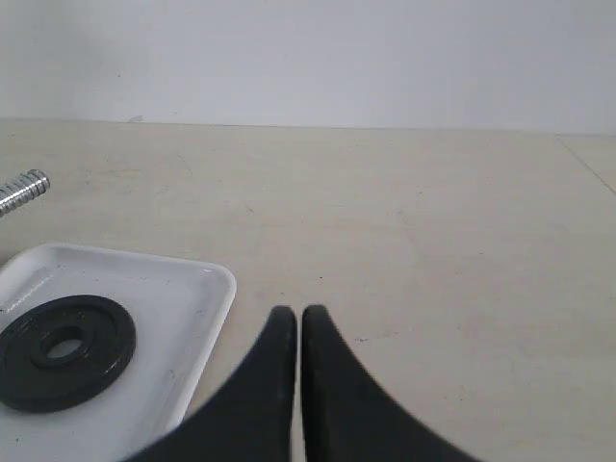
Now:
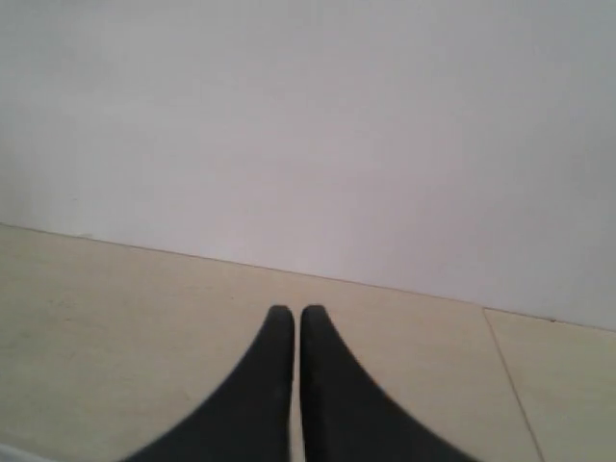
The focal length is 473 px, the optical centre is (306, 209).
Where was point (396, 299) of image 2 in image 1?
[452, 133]
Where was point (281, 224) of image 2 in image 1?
[318, 62]
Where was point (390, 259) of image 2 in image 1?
[439, 85]
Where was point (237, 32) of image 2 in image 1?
out of view
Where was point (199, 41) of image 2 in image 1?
out of view
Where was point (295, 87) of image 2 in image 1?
out of view
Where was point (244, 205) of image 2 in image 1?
[278, 44]
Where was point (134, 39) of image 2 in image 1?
out of view
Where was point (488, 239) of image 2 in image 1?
[542, 34]
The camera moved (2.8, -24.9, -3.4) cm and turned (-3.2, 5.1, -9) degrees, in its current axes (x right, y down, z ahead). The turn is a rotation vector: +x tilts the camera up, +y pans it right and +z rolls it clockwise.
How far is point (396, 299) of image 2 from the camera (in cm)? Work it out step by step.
In image 1: (452, 133)
Lens distortion: small
Without the rotation = (452, 133) rotated by (3.2, -5.1, 9) degrees = (420, 128)
Parallax in y = 128 - 299 = -171 px
Pixels from centre = 128 - 209 = -81 px
Depth = (focal length * move down - pixels from centre * move ahead) / parallax = (473 * (-24.9) - (-81) * (-3.4)) / (-171) = (-11777.7 - 275.4) / (-171) = -12053.1 / (-171) = 70.5 cm
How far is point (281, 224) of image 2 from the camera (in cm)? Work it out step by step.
In image 1: (318, 62)
Lens distortion: small
Without the rotation = (318, 62) rotated by (3.2, -5.1, 9) degrees = (301, 33)
Parallax in y = 33 - 224 = -191 px
Pixels from centre = 33 - 209 = -176 px
Depth = (focal length * move down - pixels from centre * move ahead) / parallax = (473 * (-24.9) - (-176) * (-3.4)) / (-191) = (-11777.7 - 598.4) / (-191) = -12376.1 / (-191) = 64.8 cm
